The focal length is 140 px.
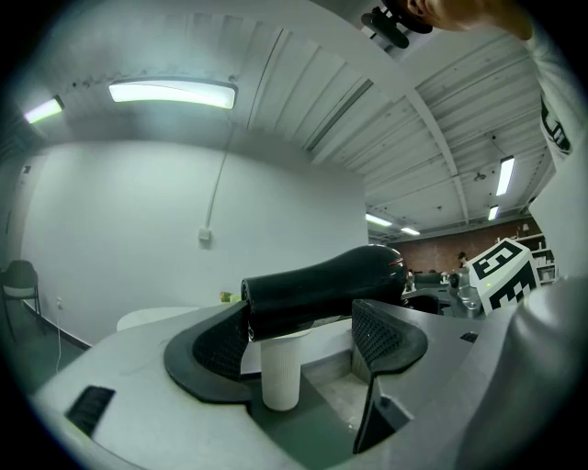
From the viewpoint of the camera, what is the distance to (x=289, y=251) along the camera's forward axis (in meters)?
1.342

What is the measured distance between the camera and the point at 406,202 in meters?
2.739

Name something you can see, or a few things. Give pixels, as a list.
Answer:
- dryer (322, 285)

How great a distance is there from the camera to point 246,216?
48.26 inches

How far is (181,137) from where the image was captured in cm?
103.9

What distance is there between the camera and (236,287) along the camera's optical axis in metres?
1.078

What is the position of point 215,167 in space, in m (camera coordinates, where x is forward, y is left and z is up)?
(1.164, 0.779, 0.639)

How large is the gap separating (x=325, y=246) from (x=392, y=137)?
158.0 centimetres

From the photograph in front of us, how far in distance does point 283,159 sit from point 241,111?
722 millimetres

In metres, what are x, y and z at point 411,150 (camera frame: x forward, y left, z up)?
(1.382, -1.545, 1.122)

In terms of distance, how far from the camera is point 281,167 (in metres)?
1.477

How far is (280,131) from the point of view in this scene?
56.81 inches

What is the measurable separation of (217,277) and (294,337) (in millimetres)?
764

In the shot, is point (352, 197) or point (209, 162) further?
point (352, 197)

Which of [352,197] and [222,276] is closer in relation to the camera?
[222,276]

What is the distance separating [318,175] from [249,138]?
94.6cm

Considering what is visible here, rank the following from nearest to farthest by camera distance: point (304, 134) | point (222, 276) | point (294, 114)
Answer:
point (222, 276)
point (294, 114)
point (304, 134)

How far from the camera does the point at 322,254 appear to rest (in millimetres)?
1501
